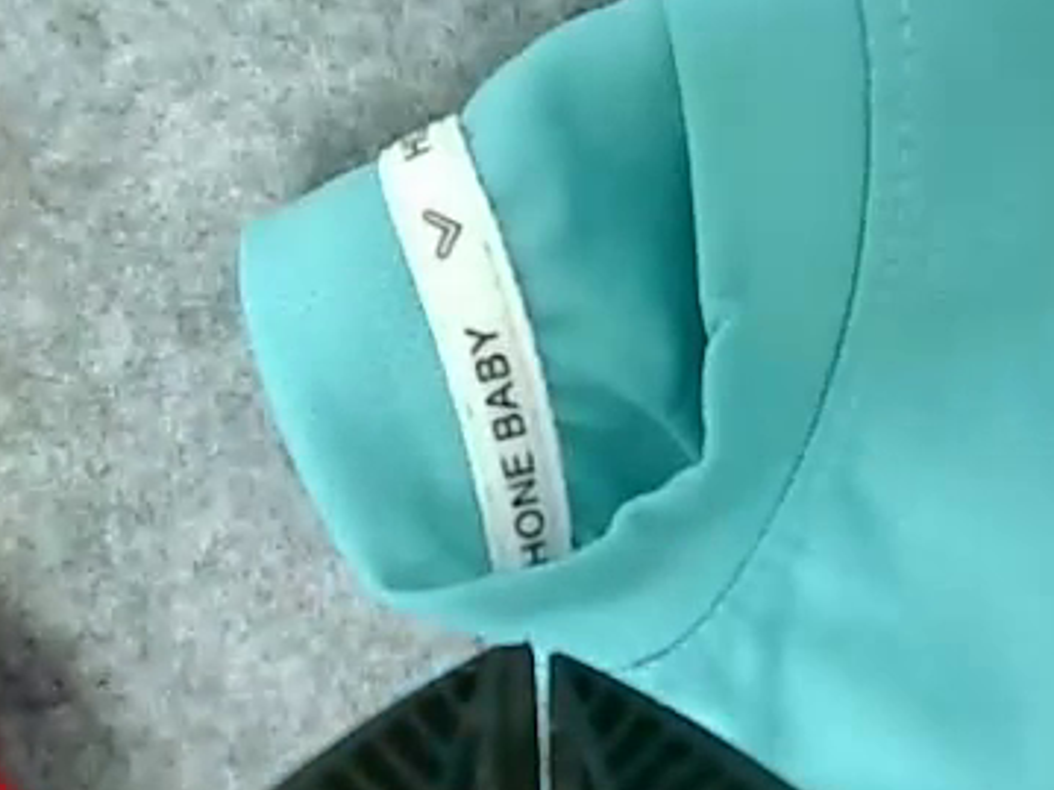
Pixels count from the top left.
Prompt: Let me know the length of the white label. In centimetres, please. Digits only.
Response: 5.1

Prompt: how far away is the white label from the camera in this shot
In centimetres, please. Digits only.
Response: 15.0

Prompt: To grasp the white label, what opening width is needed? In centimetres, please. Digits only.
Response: 1.1

